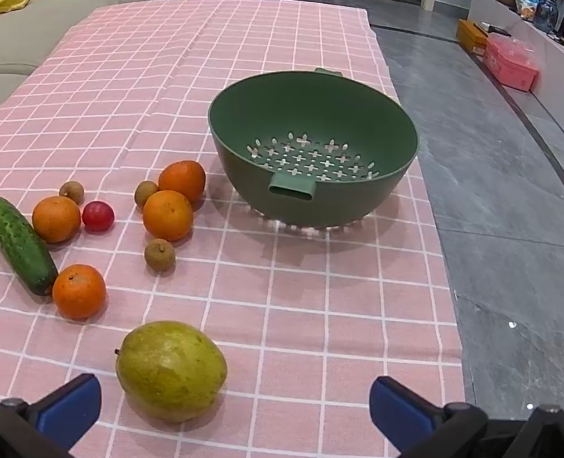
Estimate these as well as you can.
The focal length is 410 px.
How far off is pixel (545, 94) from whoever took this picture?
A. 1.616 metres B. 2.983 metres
A
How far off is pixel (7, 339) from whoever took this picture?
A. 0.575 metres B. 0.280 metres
B
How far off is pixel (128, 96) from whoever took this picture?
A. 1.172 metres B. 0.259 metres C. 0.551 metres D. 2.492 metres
C
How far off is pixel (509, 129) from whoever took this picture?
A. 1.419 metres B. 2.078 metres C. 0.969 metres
A
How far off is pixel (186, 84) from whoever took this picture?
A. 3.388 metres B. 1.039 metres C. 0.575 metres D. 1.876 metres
C
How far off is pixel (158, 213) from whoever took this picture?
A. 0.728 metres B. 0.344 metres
B
